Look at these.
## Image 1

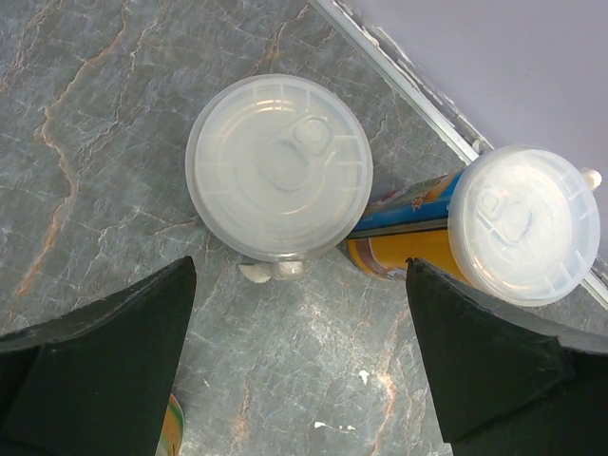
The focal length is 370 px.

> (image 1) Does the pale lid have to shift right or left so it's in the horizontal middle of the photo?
Left.
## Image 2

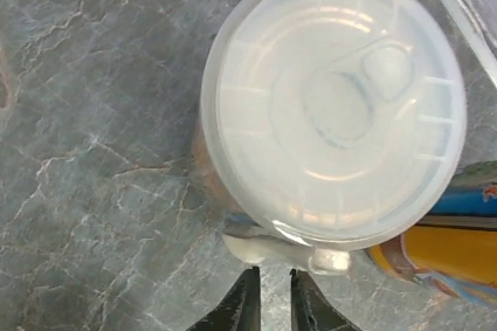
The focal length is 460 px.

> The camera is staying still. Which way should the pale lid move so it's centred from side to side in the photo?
Left.
